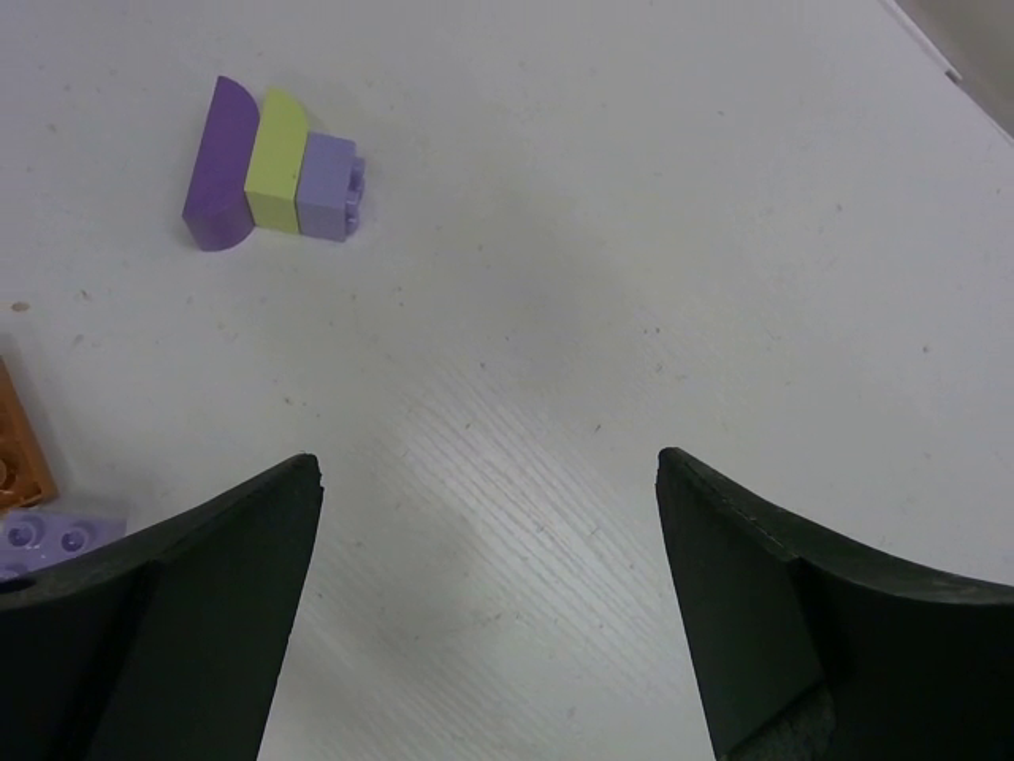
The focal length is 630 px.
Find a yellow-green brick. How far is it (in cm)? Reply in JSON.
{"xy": [276, 162], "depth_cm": 24.6}
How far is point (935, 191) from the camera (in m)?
0.38
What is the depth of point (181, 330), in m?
0.25
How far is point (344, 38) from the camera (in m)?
0.30
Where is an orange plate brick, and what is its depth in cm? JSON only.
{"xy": [26, 482], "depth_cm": 22.1}
